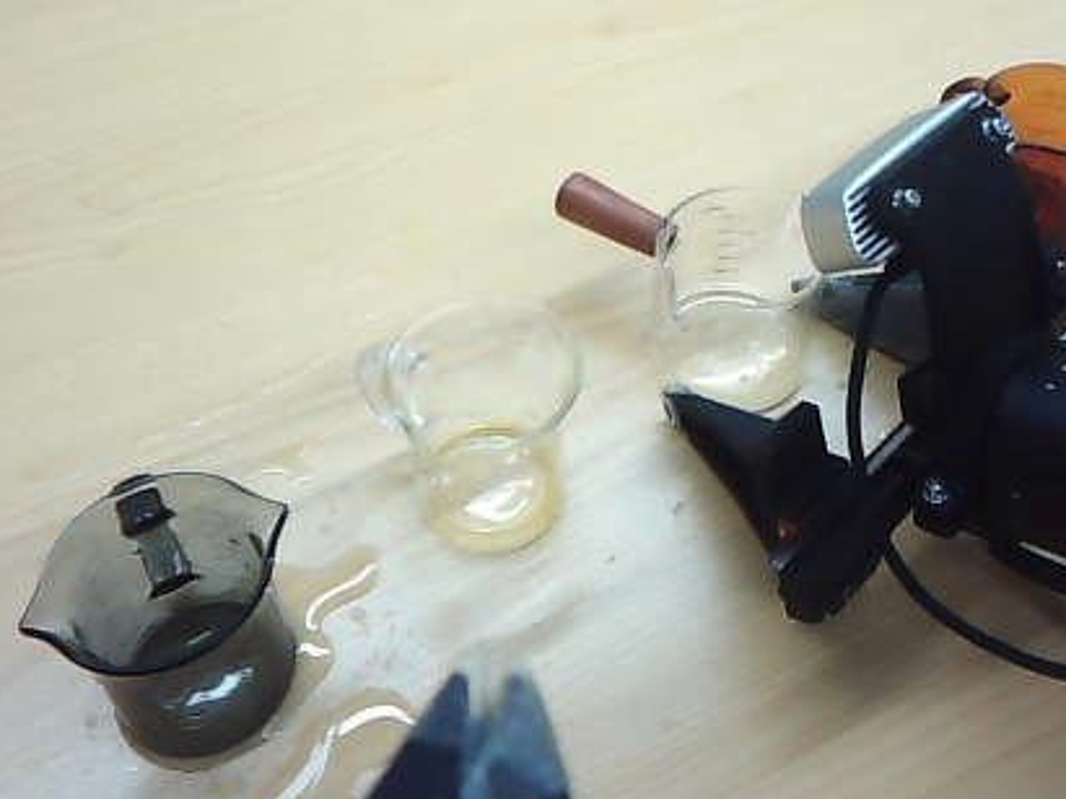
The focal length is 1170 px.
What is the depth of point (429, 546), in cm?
38.2
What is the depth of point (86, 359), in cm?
43.5
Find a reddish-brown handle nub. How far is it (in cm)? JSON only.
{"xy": [587, 203], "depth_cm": 43.5}
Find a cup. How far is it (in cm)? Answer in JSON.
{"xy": [478, 380], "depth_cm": 43.1}
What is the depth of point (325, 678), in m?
0.35
